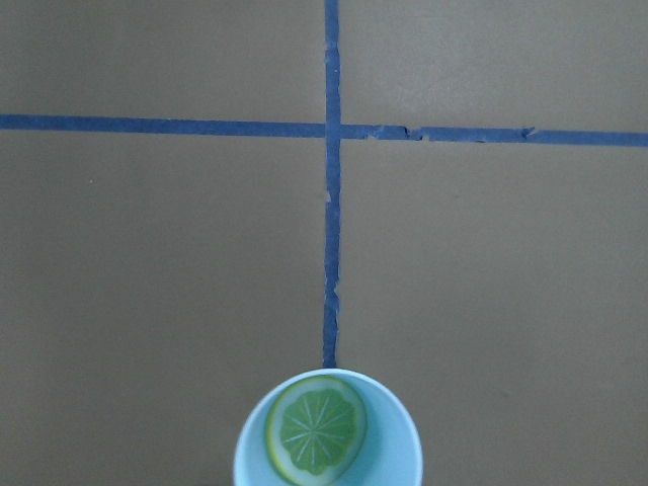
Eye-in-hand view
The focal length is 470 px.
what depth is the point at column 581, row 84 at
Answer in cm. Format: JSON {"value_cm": 31.9}
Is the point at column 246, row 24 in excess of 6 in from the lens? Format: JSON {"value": true}
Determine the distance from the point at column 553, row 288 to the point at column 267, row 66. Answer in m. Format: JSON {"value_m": 0.233}
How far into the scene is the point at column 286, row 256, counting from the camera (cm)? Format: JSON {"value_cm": 28.9}
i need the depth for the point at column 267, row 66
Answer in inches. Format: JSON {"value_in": 12.2}
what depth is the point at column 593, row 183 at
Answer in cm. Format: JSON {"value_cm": 30.8}
